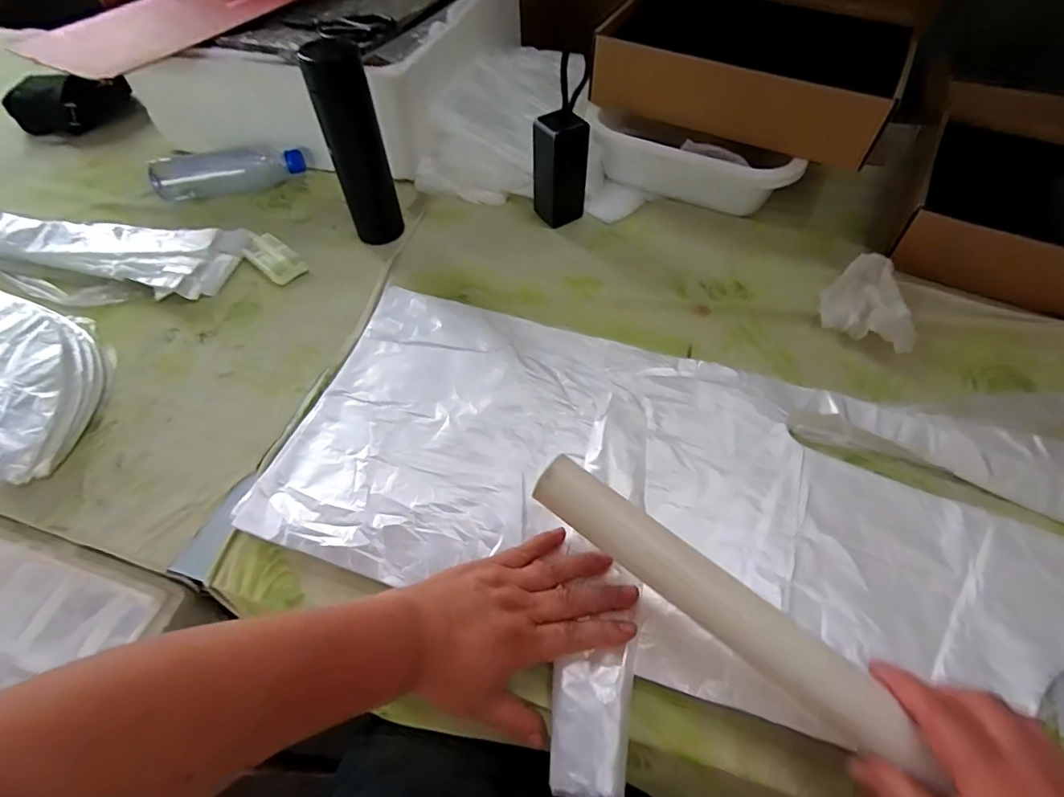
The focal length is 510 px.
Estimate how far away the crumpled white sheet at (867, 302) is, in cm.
57.6
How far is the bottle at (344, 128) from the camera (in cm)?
61.7
